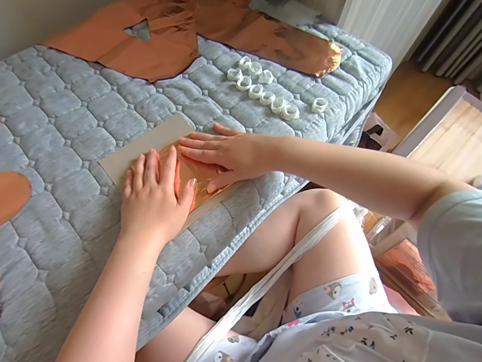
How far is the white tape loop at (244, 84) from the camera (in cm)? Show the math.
Opposite edges: (236, 83), (251, 83)
Real size ≈ 3.2 cm
Apparent size = 251 - 236 = 15 px
Focal length ≈ 250 px
Depth = focal length * real size / apparent size = 250 * 3.2 / 15 = 53.3 cm
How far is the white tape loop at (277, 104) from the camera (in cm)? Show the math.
Opposite edges: (282, 98), (273, 112)
Real size ≈ 3.3 cm
Apparent size = sqrt((282 - 273)^2 + (112 - 98)^2) = 17 px
Depth = focal length * real size / apparent size = 250 * 3.3 / 17 = 48.5 cm
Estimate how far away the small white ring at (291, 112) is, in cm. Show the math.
Opposite edges: (280, 112), (299, 112)
Real size ≈ 3.6 cm
Apparent size = 299 - 280 = 19 px
Depth = focal length * real size / apparent size = 250 * 3.6 / 19 = 47.4 cm
